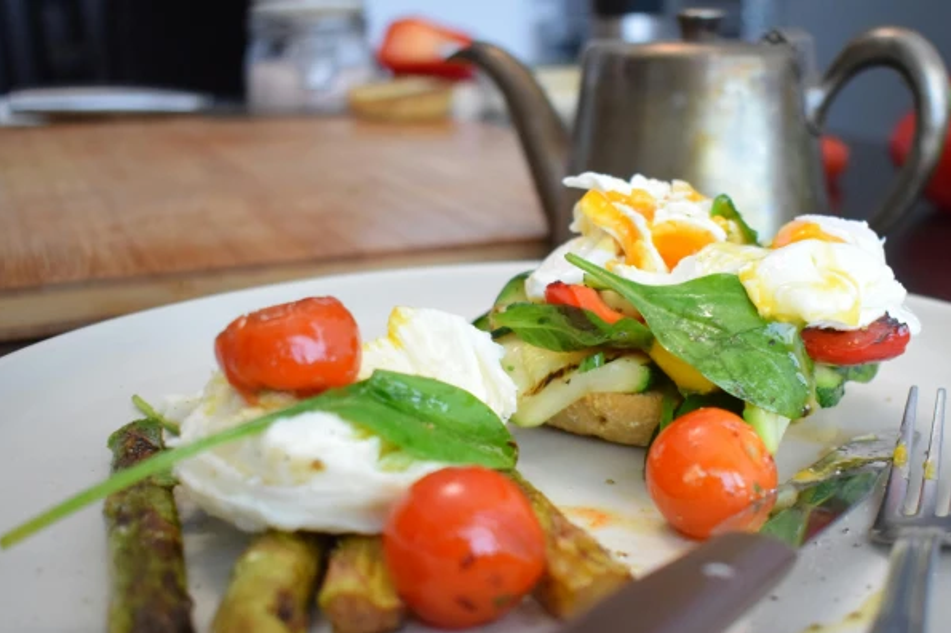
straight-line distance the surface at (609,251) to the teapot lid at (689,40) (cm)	14.7
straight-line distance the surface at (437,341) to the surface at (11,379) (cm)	13.3
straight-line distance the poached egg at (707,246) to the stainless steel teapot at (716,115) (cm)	12.0
